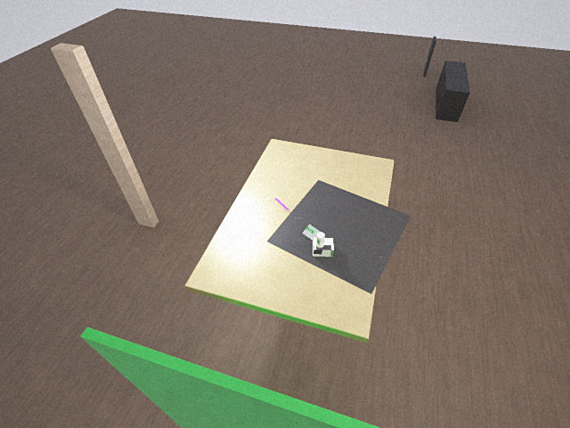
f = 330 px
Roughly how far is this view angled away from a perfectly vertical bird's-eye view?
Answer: 43 degrees
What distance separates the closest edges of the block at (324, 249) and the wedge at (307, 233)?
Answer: 1.2 centimeters
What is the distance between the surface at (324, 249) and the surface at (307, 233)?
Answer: 10.5 centimeters
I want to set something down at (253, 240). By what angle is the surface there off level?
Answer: 0 degrees
